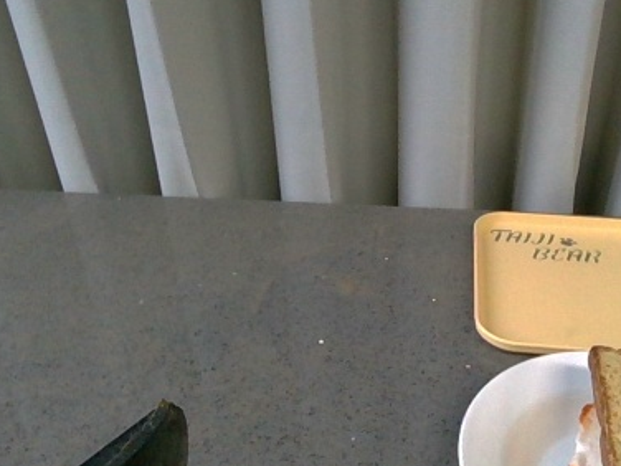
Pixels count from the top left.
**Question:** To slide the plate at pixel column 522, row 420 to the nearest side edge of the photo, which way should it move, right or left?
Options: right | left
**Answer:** right

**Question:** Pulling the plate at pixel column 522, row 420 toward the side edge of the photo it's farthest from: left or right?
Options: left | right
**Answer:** left

